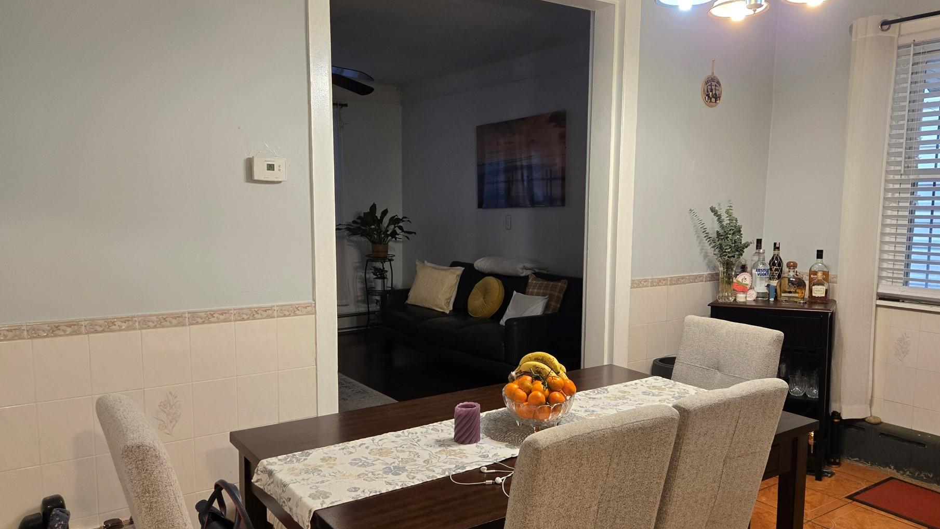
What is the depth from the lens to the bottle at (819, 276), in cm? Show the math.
Edges: (818, 249), (818, 303)
Real span parallel to the image plane ≈ 29.7 cm
Apparent span = 303 - 249 = 54 px
Focal length ≈ 710 px
Depth = focal length * real span / apparent span = 710 * 29.7 / 54 = 390.5 cm
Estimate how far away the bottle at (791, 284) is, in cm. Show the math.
Edges: (792, 261), (792, 302)
Real span parallel to the image plane ≈ 23.3 cm
Apparent span = 302 - 261 = 41 px
Depth = focal length * real span / apparent span = 710 * 23.3 / 41 = 403.5 cm
